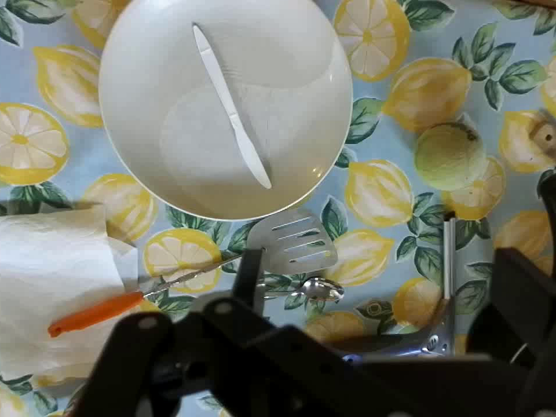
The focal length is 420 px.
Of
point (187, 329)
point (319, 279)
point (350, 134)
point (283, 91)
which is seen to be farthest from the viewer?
point (319, 279)

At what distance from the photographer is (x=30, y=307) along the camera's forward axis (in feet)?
1.443

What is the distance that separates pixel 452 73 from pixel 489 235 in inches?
7.60

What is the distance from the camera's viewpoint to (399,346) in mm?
484

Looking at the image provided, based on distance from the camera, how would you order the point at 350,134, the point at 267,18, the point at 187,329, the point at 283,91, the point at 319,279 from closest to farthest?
the point at 187,329, the point at 267,18, the point at 283,91, the point at 350,134, the point at 319,279

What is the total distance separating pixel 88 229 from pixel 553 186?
42.3 cm

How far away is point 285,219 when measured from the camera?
43.3 cm

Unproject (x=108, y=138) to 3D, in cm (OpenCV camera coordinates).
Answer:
(-15.5, -6.4, 39.8)

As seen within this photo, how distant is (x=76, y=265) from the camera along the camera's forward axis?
1.404ft

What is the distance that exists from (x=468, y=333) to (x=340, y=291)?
190 mm

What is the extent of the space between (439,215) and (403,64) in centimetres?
17.1

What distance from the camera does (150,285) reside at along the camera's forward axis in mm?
454

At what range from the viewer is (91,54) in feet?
1.226

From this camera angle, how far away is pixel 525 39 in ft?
1.358

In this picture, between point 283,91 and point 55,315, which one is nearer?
point 283,91

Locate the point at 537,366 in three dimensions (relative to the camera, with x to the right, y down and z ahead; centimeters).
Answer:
(5.2, 3.1, 8.2)

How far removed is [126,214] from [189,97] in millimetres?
131

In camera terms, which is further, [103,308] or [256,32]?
[103,308]

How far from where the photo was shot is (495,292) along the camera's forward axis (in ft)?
0.503

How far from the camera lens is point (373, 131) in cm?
42.9

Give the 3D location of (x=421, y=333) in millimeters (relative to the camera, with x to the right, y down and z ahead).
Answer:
(170, 148, 493)

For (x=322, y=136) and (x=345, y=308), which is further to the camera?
(x=345, y=308)
